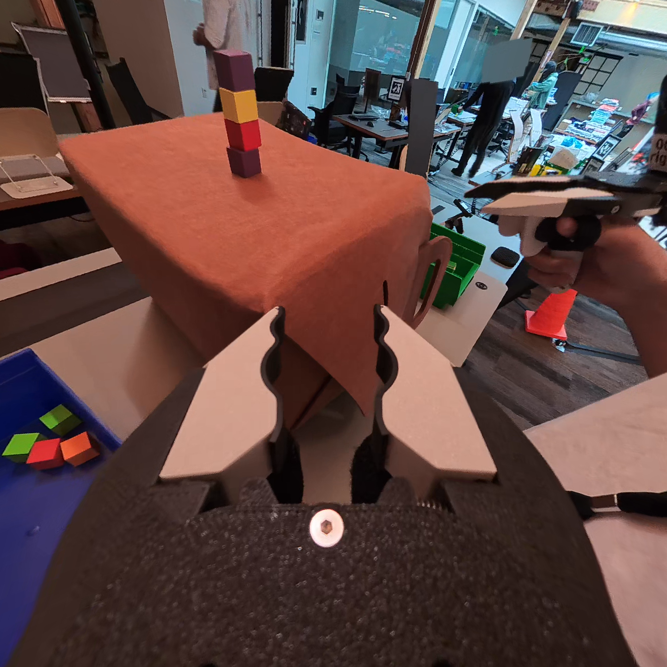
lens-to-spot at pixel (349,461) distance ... 41 cm
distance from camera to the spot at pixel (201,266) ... 22 cm
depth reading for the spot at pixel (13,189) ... 126 cm
